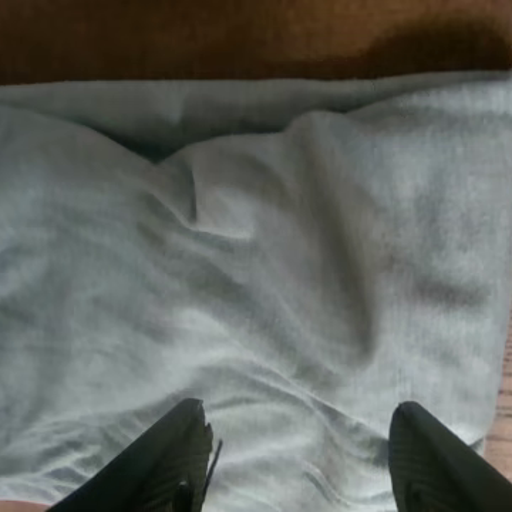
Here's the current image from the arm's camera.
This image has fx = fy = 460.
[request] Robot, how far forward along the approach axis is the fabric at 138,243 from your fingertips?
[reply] 52 mm
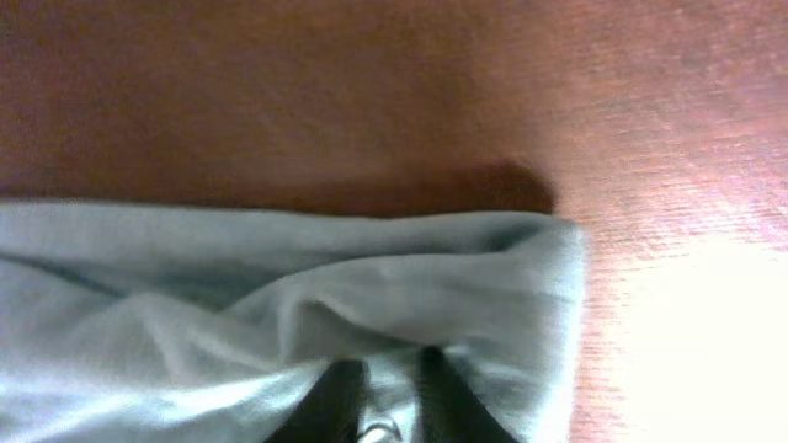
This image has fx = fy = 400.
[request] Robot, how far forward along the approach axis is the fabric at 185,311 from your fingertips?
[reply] 9 mm
